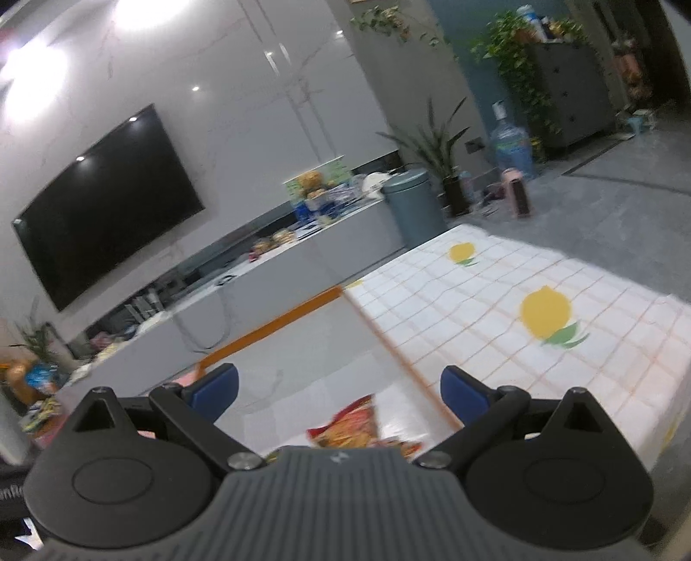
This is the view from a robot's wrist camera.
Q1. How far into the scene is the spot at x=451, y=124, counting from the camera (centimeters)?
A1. approx. 185.2 cm

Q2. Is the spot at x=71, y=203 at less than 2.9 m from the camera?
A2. yes

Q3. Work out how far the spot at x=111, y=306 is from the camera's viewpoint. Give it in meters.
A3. approx. 1.630 m

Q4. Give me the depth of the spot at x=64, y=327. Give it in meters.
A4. approx. 1.552 m

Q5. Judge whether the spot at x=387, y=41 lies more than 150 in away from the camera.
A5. no

